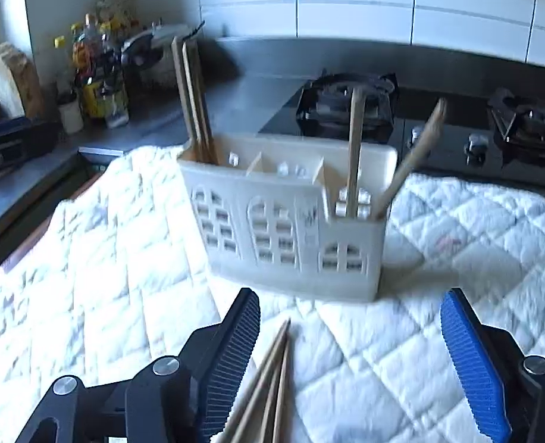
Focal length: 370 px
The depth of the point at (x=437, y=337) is 30.4 cm.
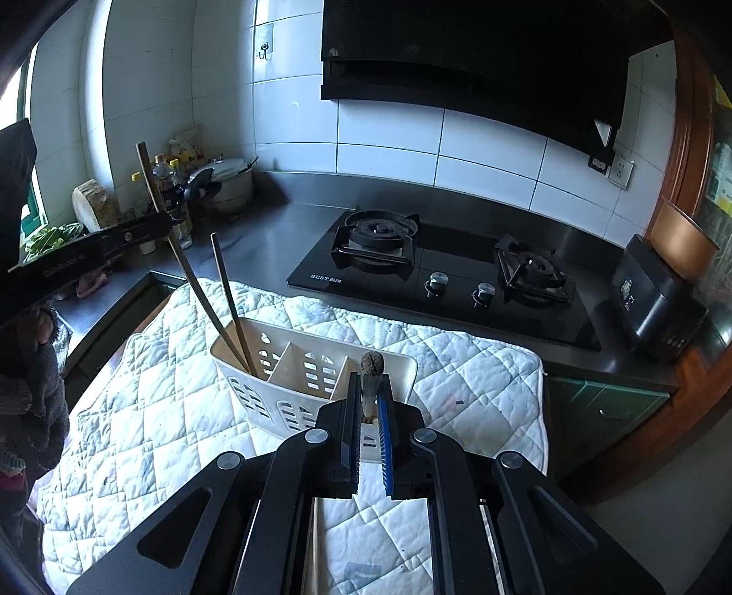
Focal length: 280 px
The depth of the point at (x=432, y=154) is 74.9 cm.
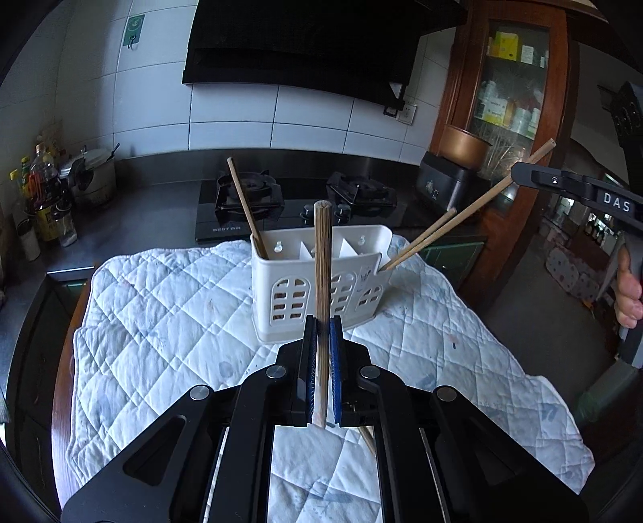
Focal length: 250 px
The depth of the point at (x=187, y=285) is 37.3 cm.
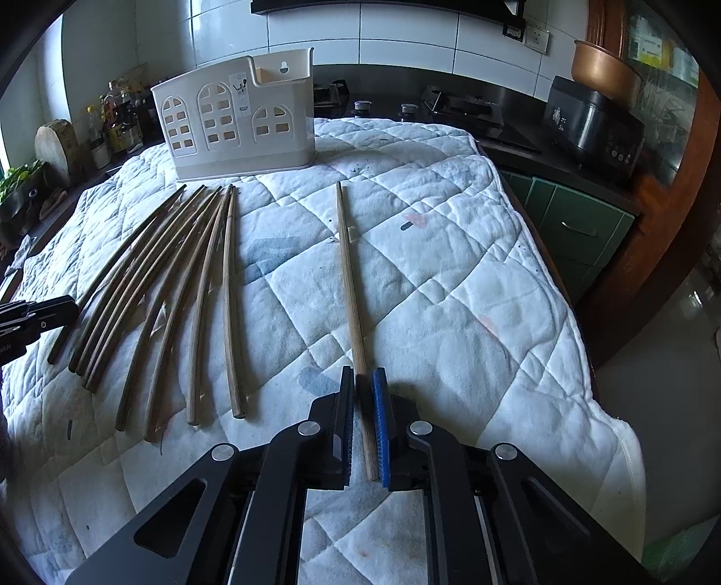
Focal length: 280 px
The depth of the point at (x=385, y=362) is 13.8 cm.
